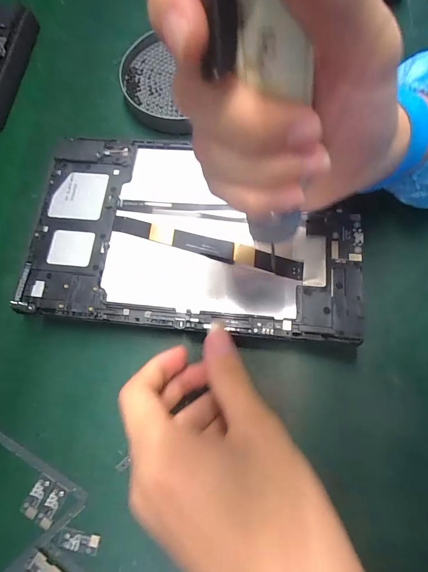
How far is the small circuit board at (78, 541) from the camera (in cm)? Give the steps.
Edges: (57, 537), (99, 547)
True size: about 2.7 cm
Apparent size = sqrt((99 - 57)^2 + (547 - 537)^2) = 43 px
Focal length: about 340 px
Depth = focal length * true size / apparent size = 340 * 2.7 / 43 = 21.3 cm
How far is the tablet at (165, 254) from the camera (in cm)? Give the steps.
Edges: (35, 223), (361, 261)
True size: about 24.7 cm
Apparent size = sqrt((361 - 35)^2 + (261 - 223)^2) = 328 px
Depth = focal length * true size / apparent size = 340 * 24.7 / 328 = 25.6 cm
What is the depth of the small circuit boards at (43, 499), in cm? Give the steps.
Edges: (56, 482), (31, 520)
True size: about 3.0 cm
Apparent size = sqrt((56 - 31)^2 + (520 - 482)^2) = 45 px
Depth = focal length * true size / apparent size = 340 * 3.0 / 45 = 22.7 cm
